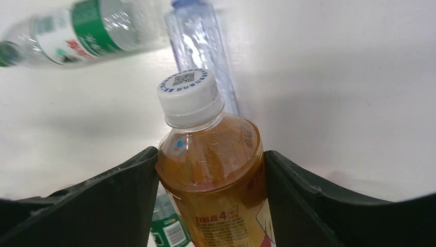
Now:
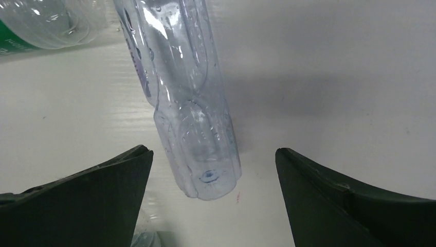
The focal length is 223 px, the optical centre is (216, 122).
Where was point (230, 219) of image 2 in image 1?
hidden
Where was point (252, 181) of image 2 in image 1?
hidden
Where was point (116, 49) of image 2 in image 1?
[163, 51]
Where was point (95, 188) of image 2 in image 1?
on the gripper
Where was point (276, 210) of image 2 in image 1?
hidden
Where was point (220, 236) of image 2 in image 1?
hidden
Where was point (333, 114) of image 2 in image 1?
[310, 91]
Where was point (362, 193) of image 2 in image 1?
on the gripper
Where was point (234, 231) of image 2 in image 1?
hidden
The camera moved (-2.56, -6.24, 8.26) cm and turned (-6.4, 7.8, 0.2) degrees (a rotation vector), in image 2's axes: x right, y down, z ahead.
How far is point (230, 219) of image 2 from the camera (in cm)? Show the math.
Match in image 1: hidden, so can't triangulate
Estimated depth: about 24.9 cm
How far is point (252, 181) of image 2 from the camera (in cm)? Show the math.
Match in image 1: hidden, so can't triangulate
Estimated depth: about 22.7 cm
